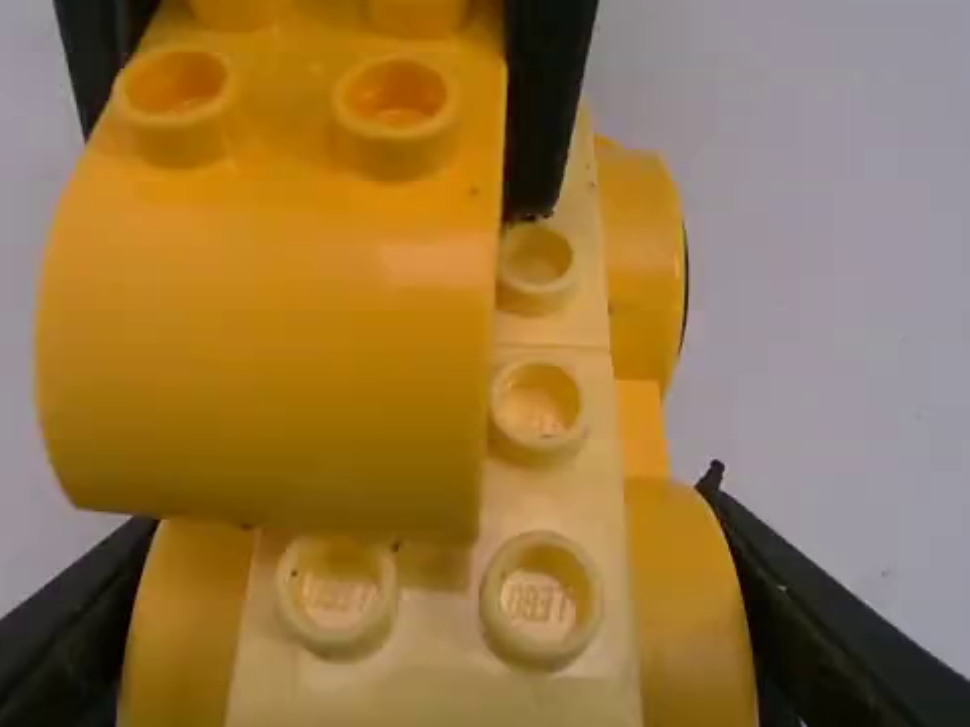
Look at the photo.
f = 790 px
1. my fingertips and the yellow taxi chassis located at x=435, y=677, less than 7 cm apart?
yes
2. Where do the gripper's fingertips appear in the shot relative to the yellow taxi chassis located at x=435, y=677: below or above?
above
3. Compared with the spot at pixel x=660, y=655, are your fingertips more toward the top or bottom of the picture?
top
